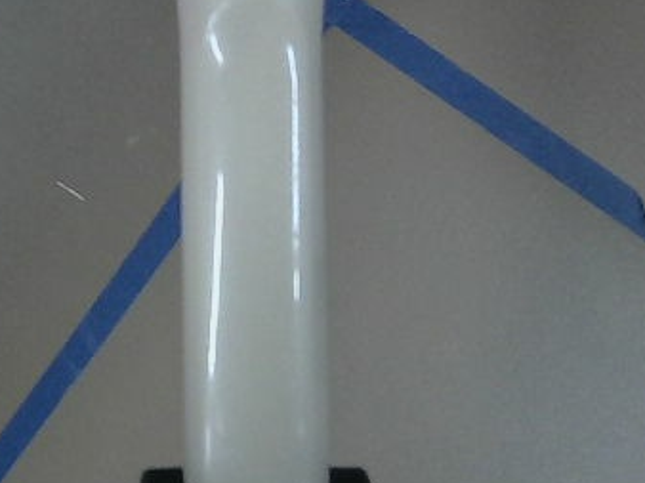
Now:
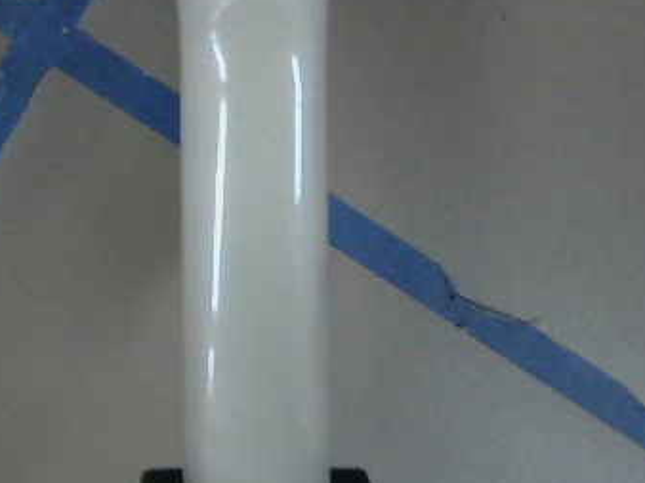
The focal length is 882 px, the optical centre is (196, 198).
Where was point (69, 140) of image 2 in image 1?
[342, 84]
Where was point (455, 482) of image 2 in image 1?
[634, 370]
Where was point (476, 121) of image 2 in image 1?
out of view
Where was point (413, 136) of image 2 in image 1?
[622, 86]
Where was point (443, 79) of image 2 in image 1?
out of view
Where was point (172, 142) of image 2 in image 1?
[425, 87]
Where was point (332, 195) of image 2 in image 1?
[553, 133]
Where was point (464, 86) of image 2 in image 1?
out of view
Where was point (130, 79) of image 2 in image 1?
[396, 36]
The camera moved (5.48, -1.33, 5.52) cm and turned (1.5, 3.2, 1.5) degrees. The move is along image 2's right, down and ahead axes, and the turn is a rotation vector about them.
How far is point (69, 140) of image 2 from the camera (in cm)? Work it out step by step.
Same point in image 1: (342, 84)
Lens distortion: small
Without the rotation = (342, 84) rotated by (-1.5, -3.2, -1.5) degrees = (289, 105)
Shift in x = 289 - 69 = 220 px
Pixels from centre = 289 - 196 = 93 px
Depth = (focal length * move right - pixels from centre * move ahead) / shift = (882 * 5.48 - 93 * 5.52) / 220 = (4833.36 - 513.36) / 220 = 4320 / 220 = 19.6 cm
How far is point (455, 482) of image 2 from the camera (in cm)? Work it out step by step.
Same point in image 1: (634, 370)
Lens distortion: small
Without the rotation = (634, 370) rotated by (-1.5, -3.2, -1.5) degrees = (581, 379)
Shift in x = 581 - 455 = 126 px
Pixels from centre = 581 - 196 = 385 px
Depth = (focal length * move right - pixels from centre * move ahead) / shift = (882 * 5.48 - 385 * 5.52) / 126 = (4833.36 - 2125.2) / 126 = 2708.16 / 126 = 21.5 cm
